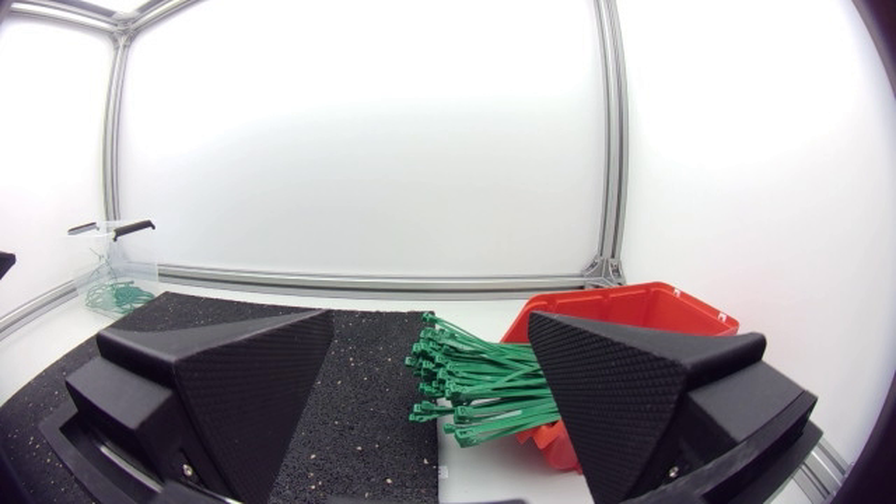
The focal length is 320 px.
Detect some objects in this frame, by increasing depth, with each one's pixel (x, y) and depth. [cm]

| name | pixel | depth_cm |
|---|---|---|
| green cable tie | [466, 437] | 18.5 |
| green cable tie | [517, 422] | 19.7 |
| green cable tie | [499, 406] | 21.5 |
| black rubber mat | [354, 437] | 24.8 |
| red plastic bin | [655, 305] | 32.1 |

